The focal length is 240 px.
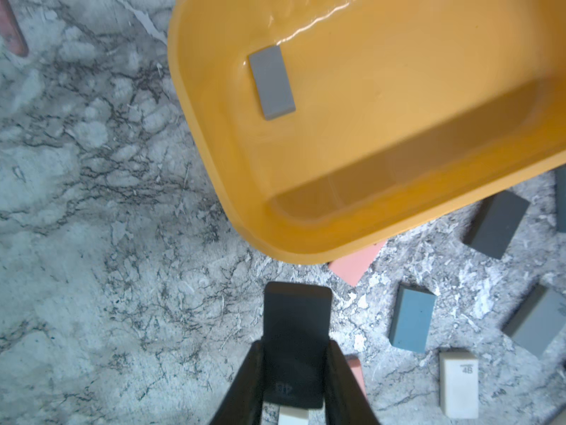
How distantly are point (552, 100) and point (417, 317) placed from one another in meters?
0.167

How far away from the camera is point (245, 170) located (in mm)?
184

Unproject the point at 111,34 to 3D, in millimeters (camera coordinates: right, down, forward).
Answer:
(-142, -138, 204)

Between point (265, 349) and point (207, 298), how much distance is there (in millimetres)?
138

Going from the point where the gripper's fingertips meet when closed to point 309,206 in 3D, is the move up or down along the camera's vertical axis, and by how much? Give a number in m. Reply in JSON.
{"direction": "up", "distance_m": 0.057}

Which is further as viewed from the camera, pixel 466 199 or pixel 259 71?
pixel 259 71

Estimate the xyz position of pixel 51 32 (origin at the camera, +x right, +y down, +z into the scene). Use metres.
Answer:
(-0.195, -0.142, 0.211)

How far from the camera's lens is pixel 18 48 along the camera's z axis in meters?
0.213

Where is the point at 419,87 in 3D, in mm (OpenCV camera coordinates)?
(100, -86, 172)

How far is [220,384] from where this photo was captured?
0.068 metres

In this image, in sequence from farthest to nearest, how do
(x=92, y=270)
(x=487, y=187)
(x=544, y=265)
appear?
(x=92, y=270)
(x=544, y=265)
(x=487, y=187)

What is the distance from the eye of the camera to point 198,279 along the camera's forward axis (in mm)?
205

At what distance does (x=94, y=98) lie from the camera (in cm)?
20.9

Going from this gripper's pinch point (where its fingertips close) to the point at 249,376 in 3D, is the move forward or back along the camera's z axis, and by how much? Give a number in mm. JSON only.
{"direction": "back", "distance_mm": 23}

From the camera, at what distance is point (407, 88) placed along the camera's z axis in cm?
17.3

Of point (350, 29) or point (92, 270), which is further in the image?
point (92, 270)

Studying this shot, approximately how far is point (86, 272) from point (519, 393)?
0.373m

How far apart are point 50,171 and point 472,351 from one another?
0.382m

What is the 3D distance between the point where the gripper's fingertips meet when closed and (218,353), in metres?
0.140

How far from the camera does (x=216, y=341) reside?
0.673ft

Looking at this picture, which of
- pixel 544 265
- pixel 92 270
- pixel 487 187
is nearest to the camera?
pixel 487 187

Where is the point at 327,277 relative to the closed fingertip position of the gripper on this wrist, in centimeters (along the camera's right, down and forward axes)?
(3.3, -0.2, 9.7)

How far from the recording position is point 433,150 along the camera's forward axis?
173mm

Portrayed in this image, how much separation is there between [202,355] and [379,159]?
0.698ft

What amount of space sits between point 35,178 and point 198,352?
0.674ft

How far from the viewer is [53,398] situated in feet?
0.748

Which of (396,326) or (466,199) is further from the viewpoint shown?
(396,326)
